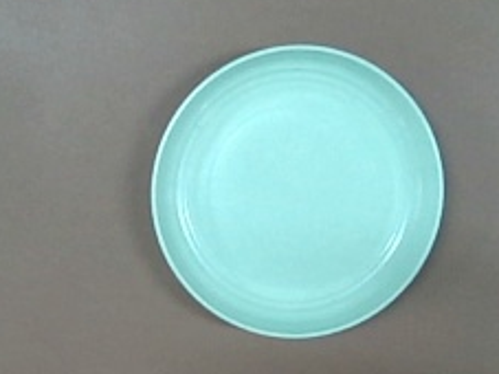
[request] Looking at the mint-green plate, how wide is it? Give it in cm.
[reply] approximately 20.1 cm
